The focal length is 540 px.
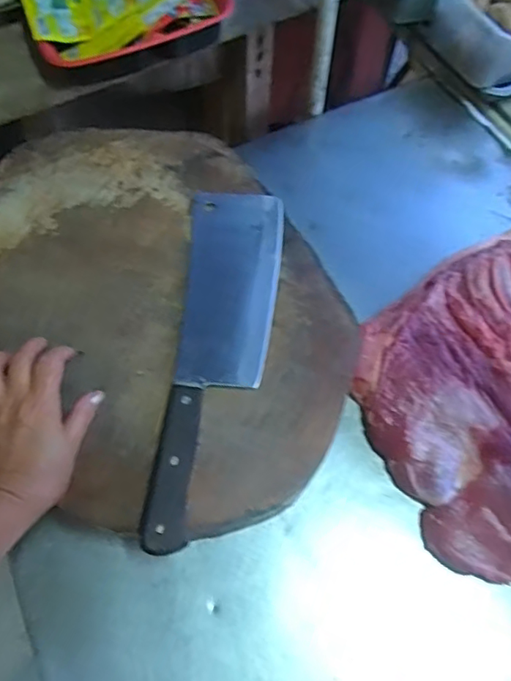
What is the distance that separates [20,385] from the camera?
0.46 m

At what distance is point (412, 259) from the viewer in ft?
2.22

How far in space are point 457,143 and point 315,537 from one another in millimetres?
557

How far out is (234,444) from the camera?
488 mm

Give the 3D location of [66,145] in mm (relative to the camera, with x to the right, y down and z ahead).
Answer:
(-218, -226, 612)

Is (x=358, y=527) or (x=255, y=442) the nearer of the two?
(x=255, y=442)

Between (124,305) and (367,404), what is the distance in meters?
0.27

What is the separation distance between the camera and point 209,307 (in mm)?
533

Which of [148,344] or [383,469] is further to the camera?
[383,469]

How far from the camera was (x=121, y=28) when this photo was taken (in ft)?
1.92

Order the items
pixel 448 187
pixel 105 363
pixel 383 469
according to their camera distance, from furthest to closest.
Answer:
pixel 448 187 → pixel 383 469 → pixel 105 363

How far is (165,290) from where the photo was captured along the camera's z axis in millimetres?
545

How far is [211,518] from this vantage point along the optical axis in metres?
0.46

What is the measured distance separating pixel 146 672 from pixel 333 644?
171 mm

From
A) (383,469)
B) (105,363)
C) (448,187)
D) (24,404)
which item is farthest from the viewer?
(448,187)

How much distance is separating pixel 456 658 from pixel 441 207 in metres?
0.51

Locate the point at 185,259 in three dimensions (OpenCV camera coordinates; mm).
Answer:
(-73, -85, 557)

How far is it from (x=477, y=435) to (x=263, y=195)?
33.5cm

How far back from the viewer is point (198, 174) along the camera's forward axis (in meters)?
0.60

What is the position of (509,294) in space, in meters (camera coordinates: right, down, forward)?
(0.280, -0.052, 0.603)

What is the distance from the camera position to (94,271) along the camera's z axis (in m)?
0.55

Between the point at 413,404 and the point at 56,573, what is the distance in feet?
1.26

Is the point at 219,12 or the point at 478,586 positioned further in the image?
the point at 219,12
